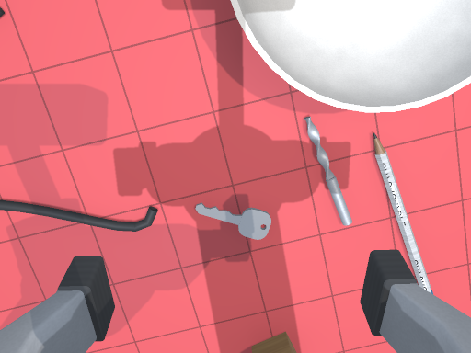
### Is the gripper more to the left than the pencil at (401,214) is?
Yes.

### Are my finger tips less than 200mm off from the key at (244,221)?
Yes.

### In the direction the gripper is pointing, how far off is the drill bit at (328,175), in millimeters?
The drill bit at (328,175): 114mm.

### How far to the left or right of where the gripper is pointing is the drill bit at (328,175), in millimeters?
Should be 61mm right.

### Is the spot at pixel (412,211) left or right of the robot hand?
Right, judging by the image.

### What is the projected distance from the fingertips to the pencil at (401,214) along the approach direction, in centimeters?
10.6cm ahead.

